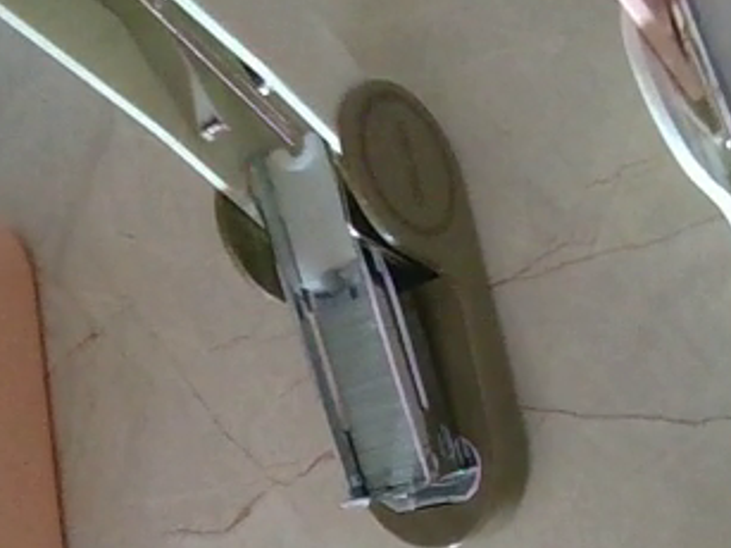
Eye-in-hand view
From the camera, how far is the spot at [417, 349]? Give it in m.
In camera coordinates, the spot at [417, 349] has a depth of 0.129 meters.

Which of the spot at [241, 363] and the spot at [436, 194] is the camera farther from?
Looking at the spot at [241, 363] and the spot at [436, 194], the one further back is the spot at [241, 363].

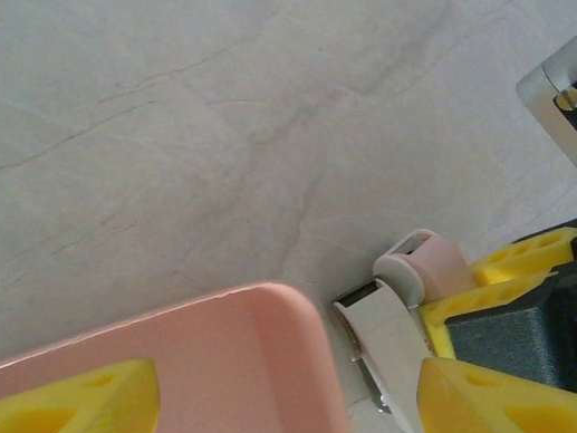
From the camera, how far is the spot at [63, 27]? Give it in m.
In camera coordinates, the spot at [63, 27] has a depth of 0.152 meters.

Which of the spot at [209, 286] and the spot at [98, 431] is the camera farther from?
Looking at the spot at [209, 286] and the spot at [98, 431], the one further back is the spot at [209, 286].

